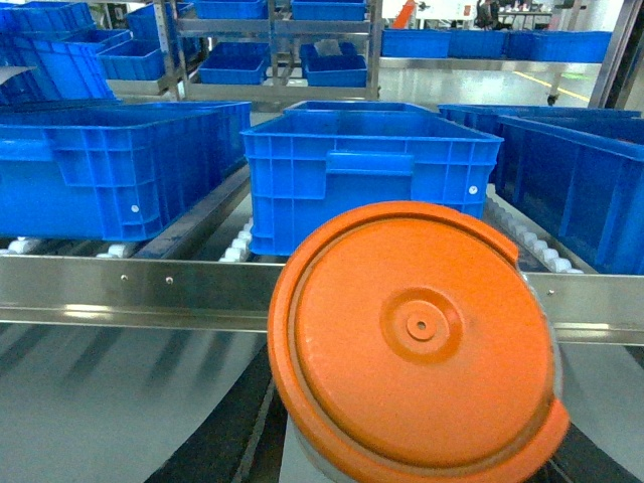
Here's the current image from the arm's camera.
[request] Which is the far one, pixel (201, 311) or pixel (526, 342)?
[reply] pixel (201, 311)
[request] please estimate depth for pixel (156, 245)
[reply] 21.0 inches
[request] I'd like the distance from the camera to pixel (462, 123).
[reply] 39.9 inches
